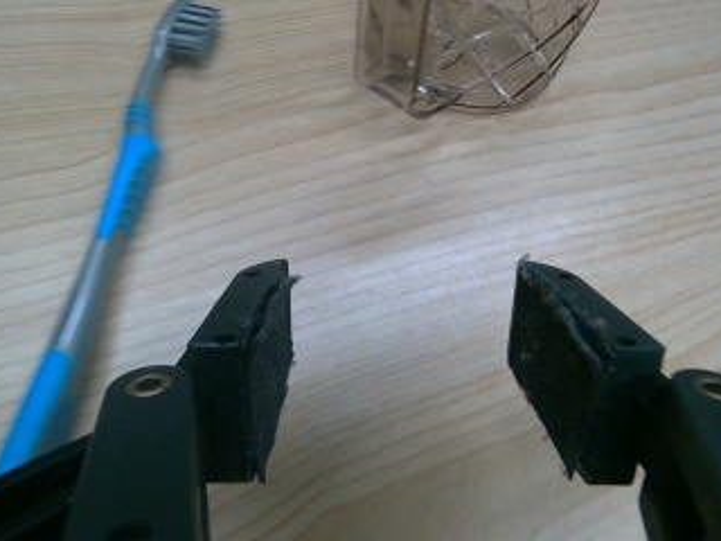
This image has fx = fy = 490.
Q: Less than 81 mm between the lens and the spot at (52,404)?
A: no
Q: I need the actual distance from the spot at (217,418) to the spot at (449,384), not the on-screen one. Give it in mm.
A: 72 mm
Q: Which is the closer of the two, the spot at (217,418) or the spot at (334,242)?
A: the spot at (217,418)
